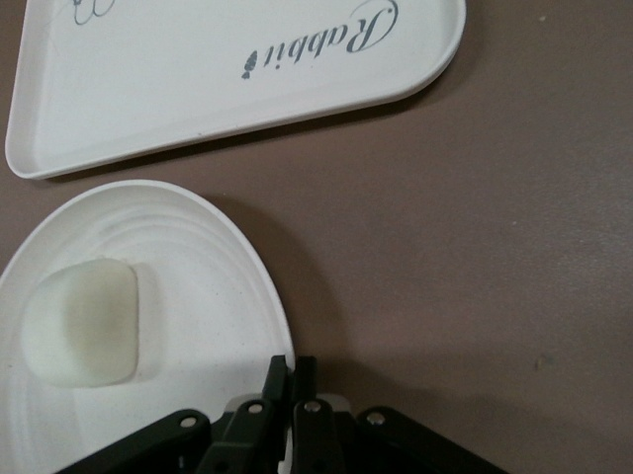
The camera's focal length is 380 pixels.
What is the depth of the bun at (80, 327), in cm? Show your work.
Real size ~ 5.8 cm
Edge pixels: (80, 264), (80, 387)
Apparent size = 387 - 264 = 123 px
Distance = focal length * real size / apparent size = 380 * 5.8 / 123 = 17.9 cm
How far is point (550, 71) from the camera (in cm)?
15.5
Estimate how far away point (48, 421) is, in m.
0.20
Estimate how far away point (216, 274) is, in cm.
18.6
